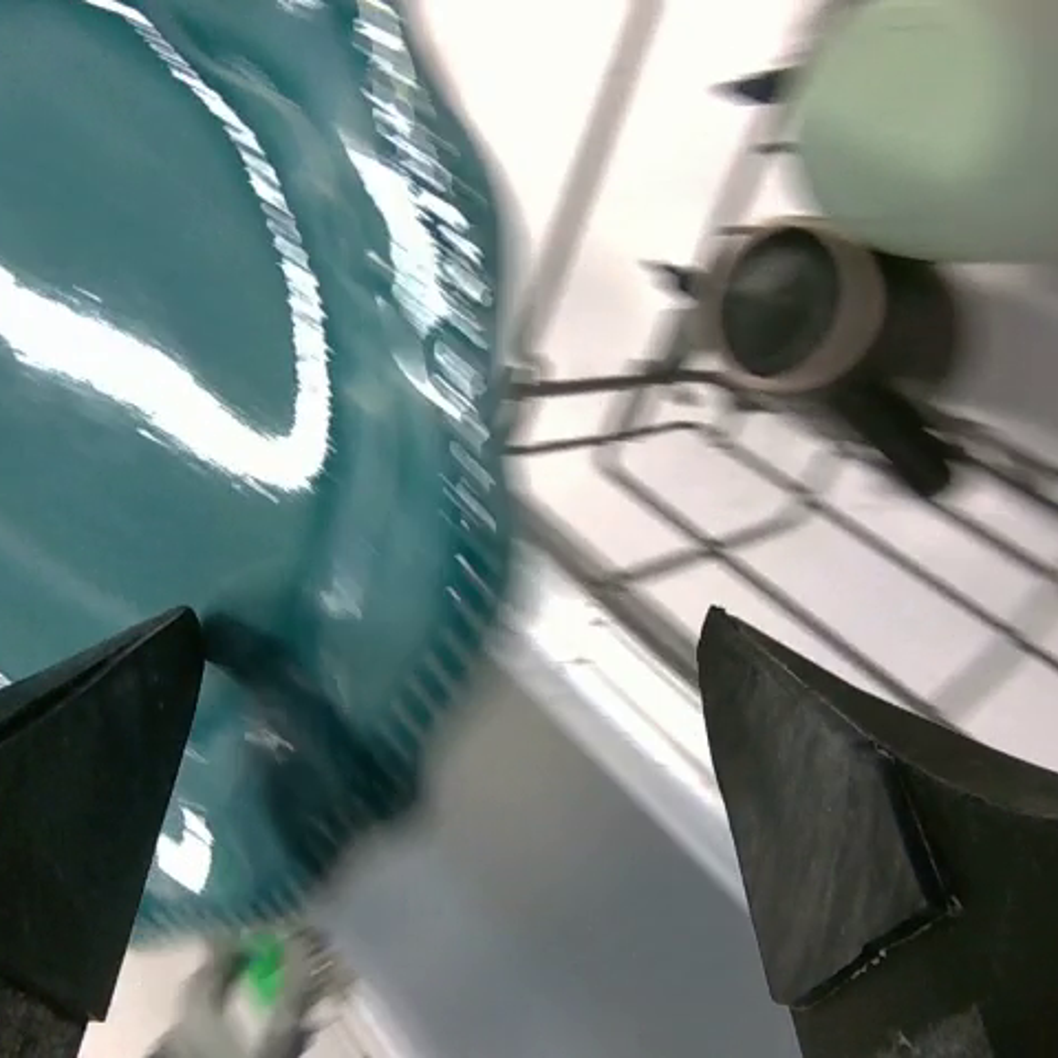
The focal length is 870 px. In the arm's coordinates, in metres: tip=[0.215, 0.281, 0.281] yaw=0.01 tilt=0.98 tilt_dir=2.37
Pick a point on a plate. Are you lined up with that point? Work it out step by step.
Plate: at (87, 397)
Where the gripper would land if it went straight down: (446, 632)
Error right in the image ≈ -0.053 m
Error up in the image ≈ 0.040 m
Image right, in the arm's axes = (cos(yaw), sin(yaw)) = (cos(0.01), sin(0.01)) = (1.000, 0.010)
Image up, in the arm's axes = (-sin(yaw), cos(yaw)) = (-0.010, 1.000)
Move = error right × image right + error up × image up = -0.053 × (1.000, 0.010) + 0.040 × (-0.010, 1.000) = (-0.053, 0.039) m
New position = tip + move = (0.215, 0.281) + (-0.053, 0.039) = (0.162, 0.320) m
Length of the move = √((-0.053)² + 0.039²) = 0.066 m
Lined up (within 0.02 m)? 0.066 ≥ 0.02, so no
